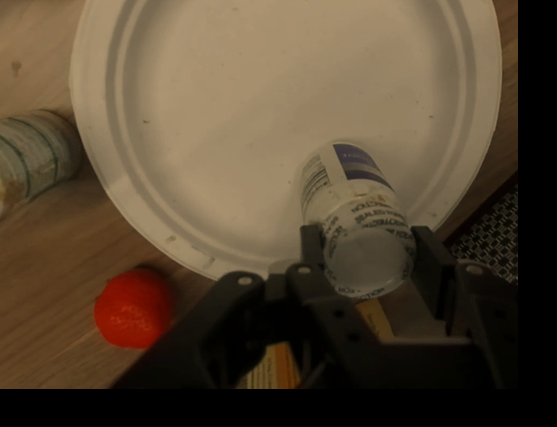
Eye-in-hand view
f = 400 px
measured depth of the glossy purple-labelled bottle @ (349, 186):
16.6 centimeters.
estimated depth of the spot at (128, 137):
21.7 centimeters.
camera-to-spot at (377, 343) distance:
8.5 centimeters.
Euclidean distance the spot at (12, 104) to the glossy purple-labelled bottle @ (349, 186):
18.6 centimeters.
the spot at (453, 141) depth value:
21.4 centimeters.
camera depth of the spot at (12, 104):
22.6 centimeters.
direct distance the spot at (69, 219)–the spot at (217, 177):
9.2 centimeters.
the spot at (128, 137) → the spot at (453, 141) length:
17.7 centimeters.
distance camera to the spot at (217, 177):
23.6 centimeters.
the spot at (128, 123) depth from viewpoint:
21.5 centimeters.
